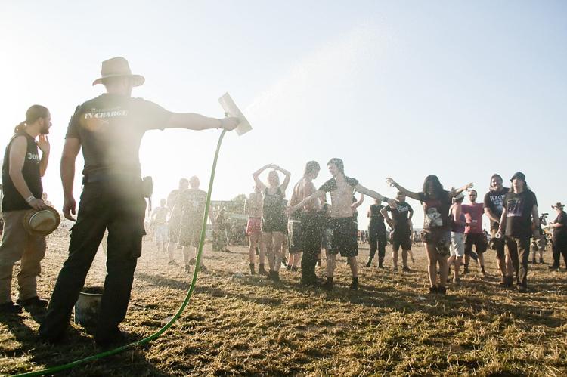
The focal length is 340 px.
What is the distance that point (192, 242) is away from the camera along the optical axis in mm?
7941

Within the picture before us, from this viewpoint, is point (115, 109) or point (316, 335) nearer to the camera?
point (115, 109)

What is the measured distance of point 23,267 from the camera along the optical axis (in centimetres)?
396

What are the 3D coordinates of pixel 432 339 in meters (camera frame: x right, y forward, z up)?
(1.44, 3.27, -1.46)

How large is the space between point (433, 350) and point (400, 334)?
18.0 inches

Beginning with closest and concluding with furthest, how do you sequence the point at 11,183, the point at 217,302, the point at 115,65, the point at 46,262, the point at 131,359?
the point at 131,359 < the point at 115,65 < the point at 11,183 < the point at 217,302 < the point at 46,262

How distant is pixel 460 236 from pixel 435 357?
515cm

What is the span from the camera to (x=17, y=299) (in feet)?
13.9

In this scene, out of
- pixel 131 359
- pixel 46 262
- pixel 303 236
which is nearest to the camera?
pixel 131 359

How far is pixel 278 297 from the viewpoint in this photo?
16.9 ft

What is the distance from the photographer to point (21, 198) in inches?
149

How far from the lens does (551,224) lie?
1075 cm

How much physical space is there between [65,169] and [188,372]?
6.43ft

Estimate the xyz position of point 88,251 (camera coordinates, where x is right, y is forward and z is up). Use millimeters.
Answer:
(-1587, 2760, -511)

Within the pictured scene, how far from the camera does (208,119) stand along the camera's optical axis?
9.89 ft

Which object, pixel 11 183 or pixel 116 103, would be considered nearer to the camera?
pixel 116 103

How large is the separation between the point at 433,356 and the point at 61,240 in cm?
2164

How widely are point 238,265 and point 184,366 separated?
24.1 feet

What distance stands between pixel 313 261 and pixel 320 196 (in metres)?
1.23

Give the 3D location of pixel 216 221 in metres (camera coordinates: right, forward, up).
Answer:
(-3.50, 17.70, -1.74)

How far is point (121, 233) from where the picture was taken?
9.03 ft

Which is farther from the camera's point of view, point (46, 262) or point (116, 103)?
point (46, 262)

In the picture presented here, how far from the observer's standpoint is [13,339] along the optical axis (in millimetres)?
2881
